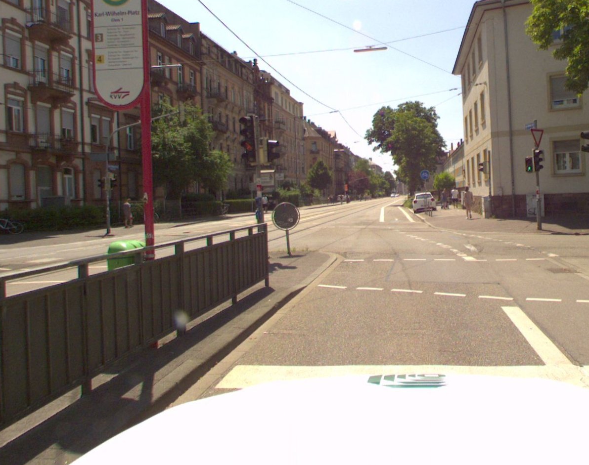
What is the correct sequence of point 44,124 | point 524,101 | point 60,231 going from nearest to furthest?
point 524,101
point 60,231
point 44,124

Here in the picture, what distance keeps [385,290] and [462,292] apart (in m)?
1.19

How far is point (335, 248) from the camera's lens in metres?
13.3

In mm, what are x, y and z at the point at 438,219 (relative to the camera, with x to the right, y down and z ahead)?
(8106, -690, 25685)

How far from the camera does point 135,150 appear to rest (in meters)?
41.3

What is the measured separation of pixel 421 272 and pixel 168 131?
33659mm

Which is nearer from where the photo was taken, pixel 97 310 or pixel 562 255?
pixel 97 310

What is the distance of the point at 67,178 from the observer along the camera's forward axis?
3527 cm

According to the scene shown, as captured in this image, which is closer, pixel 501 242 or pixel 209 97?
pixel 501 242

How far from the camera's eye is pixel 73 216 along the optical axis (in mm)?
30318

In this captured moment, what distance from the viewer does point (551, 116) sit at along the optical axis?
1972 cm

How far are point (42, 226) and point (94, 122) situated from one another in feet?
35.4

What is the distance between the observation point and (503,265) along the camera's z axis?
371 inches

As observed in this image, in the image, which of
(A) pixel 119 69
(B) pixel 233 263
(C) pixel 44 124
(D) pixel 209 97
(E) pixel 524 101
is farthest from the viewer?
(D) pixel 209 97

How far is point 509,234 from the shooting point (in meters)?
15.7

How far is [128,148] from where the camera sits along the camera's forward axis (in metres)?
41.4

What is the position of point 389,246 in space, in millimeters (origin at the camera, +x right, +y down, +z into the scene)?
(2755, 404, 13374)

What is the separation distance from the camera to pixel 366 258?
11.4 meters

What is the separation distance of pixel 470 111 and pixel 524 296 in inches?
990

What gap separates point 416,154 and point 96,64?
47318 mm

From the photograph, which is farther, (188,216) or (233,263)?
(188,216)

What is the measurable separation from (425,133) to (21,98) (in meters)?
35.5

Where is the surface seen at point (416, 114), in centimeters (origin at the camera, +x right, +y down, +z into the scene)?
(1364, -1283, 5068)
